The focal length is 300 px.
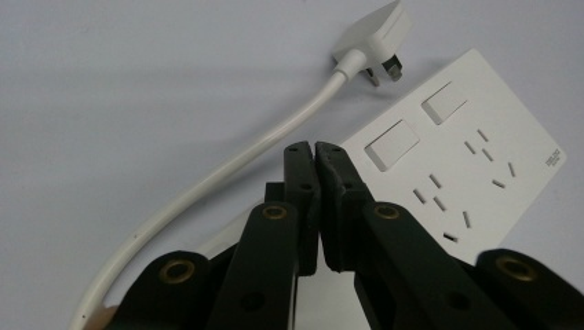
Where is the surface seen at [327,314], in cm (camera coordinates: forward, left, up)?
(11.1, -1.3, -5.6)

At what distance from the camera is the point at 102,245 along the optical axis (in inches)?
4.87

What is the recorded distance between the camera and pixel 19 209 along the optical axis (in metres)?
0.12

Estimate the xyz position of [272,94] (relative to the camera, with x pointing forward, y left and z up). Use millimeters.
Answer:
(163, 11, 39)

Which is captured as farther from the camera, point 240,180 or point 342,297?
point 240,180

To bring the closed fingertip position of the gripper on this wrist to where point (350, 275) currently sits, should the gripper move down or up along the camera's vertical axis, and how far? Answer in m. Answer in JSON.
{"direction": "down", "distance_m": 0.031}

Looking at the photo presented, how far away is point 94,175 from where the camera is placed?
0.428ft

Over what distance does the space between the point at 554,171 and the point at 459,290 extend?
16.4cm

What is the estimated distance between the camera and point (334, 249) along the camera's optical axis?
8.3cm

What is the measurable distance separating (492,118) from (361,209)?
0.440ft

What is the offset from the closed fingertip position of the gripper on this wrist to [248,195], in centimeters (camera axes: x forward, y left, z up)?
(3.2, 3.1, -0.7)

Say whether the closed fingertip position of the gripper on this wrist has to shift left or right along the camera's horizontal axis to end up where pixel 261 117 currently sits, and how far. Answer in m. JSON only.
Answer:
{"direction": "left", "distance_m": 0.026}

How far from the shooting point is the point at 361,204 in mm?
78

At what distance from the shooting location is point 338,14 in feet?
0.63

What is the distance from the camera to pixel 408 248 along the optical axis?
0.06 m

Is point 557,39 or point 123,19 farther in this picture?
point 557,39

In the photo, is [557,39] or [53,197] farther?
[557,39]

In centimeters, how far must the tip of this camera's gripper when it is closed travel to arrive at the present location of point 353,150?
3.3

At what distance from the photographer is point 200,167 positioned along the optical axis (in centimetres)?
14.3

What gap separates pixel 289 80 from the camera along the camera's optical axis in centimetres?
16.9

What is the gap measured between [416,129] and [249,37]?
0.343 ft

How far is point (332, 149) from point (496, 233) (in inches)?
4.08

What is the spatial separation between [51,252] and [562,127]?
30.8 cm

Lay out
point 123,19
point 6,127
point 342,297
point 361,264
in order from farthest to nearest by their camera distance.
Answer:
point 123,19 > point 6,127 > point 342,297 > point 361,264

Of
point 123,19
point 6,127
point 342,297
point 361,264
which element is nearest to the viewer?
point 361,264

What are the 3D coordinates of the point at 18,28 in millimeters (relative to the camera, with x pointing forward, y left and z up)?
(140, 128, 65)

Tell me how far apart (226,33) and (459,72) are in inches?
5.26
